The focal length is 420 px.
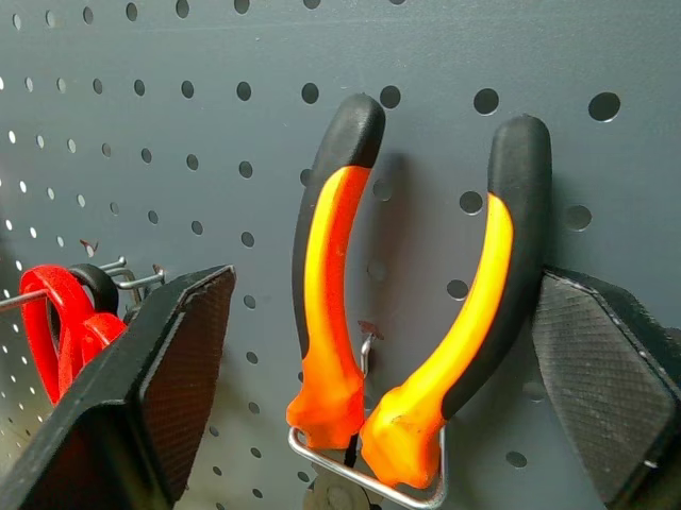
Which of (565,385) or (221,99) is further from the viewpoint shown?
(221,99)

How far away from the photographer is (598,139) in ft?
0.307

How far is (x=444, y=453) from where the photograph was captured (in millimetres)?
121

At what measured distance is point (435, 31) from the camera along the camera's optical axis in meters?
0.103

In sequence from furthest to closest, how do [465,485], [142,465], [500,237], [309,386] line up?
[465,485]
[309,386]
[500,237]
[142,465]

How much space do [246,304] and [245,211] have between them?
3.6cm

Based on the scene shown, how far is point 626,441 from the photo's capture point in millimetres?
65

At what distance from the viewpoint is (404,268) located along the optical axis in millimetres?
124

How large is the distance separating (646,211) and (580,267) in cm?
1.8

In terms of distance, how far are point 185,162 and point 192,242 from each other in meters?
0.031

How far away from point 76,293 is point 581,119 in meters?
0.162

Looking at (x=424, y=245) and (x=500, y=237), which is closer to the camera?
(x=500, y=237)

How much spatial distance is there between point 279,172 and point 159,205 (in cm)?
6.1

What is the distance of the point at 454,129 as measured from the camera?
10.7 cm

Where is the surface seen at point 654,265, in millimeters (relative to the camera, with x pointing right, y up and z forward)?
(72, -3, 95)

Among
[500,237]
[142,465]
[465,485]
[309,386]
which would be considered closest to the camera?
[142,465]

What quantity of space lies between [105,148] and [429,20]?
137 mm

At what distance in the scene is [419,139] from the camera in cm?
11.2

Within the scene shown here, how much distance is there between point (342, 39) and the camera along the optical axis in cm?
11.4

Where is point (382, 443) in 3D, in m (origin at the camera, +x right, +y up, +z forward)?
(0.011, -0.047, 0.103)

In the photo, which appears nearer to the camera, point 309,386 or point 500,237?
point 500,237

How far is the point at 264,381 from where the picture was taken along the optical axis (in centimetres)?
16.8

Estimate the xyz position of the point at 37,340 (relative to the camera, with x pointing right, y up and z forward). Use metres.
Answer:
(-0.117, -0.034, 0.163)
